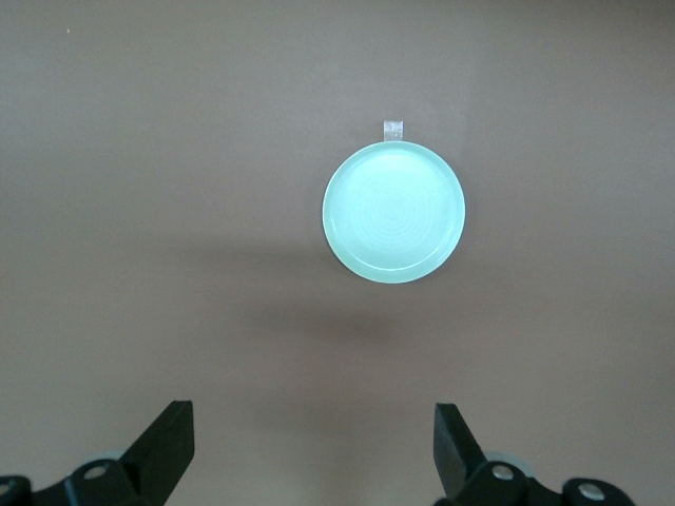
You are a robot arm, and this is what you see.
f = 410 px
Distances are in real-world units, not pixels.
From pixel column 124, row 102 to pixel column 554, row 222 it is 583 millimetres.
Taking depth into account, pixel column 506, row 179 and pixel column 189, row 181 are 418 millimetres apart.
The distance between the lens and pixel column 506, row 179 is 534 millimetres.
